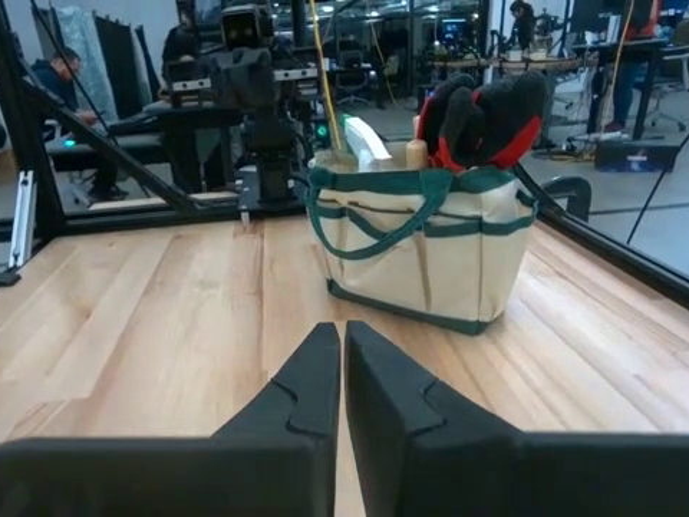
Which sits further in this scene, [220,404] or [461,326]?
[461,326]

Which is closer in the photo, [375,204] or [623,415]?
[623,415]

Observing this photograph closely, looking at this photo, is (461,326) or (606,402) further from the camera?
(461,326)

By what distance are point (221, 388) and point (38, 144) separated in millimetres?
532

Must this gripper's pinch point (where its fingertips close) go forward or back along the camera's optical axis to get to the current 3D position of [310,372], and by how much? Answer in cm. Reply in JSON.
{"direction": "back", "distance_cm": 3.4}

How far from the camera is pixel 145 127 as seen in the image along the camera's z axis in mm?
1225

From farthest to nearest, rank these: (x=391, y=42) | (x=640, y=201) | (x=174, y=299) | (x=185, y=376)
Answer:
(x=391, y=42)
(x=640, y=201)
(x=174, y=299)
(x=185, y=376)

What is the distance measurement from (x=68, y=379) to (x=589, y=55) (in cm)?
541.7

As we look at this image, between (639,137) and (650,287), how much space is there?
15.842 feet

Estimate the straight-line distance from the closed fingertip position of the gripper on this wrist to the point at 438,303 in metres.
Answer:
0.319

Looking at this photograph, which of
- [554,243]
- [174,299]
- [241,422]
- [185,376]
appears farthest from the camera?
[554,243]

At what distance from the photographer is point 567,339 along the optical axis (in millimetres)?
414

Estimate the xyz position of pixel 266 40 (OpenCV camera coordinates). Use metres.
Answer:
(-0.095, -0.262, 0.552)

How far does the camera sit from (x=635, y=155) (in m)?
4.143

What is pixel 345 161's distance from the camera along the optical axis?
0.473m

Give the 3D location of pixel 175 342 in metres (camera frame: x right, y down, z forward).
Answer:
(-0.157, 0.078, 0.418)

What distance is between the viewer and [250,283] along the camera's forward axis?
20.75 inches

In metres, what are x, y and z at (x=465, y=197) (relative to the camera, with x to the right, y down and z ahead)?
(0.093, -0.048, 0.374)

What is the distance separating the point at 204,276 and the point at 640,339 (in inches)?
17.30

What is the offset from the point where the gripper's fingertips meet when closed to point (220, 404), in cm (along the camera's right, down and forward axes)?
(-9.3, 9.1, 23.3)

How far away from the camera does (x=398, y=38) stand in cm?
539.5

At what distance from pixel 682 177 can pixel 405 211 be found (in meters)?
4.393

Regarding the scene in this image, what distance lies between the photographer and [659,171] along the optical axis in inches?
160.34

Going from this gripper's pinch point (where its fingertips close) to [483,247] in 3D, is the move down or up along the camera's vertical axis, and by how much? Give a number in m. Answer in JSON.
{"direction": "up", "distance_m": 0.028}

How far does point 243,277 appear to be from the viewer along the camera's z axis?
0.540 meters

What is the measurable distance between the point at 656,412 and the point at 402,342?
181 millimetres

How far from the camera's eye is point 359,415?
8.7 cm
